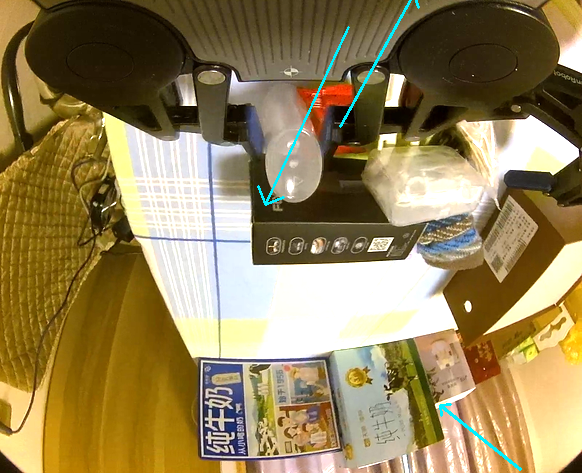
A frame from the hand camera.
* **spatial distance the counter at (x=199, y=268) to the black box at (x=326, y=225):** 19.7 centimetres
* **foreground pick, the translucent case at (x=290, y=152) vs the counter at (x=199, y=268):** The translucent case
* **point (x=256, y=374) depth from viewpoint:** 50.0 centimetres
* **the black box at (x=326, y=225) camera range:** 17.4 centimetres
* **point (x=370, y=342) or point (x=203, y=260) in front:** Point (x=203, y=260)
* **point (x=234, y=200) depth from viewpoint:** 24.9 centimetres
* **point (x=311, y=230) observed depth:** 17.4 centimetres
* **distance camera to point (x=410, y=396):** 45.0 centimetres
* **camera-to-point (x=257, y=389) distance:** 47.5 centimetres
